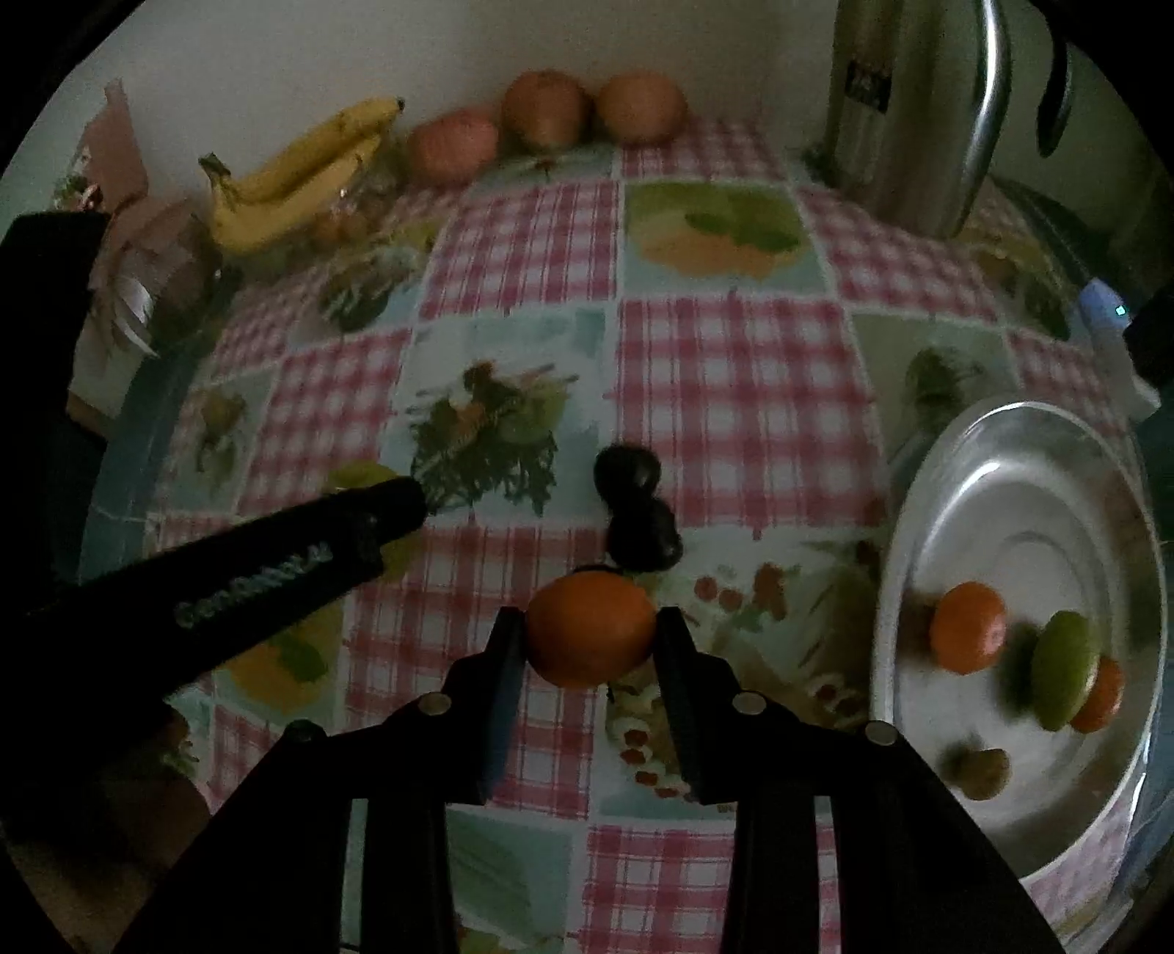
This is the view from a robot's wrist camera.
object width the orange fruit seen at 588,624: 33 millimeters
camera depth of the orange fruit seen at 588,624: 108 millimeters
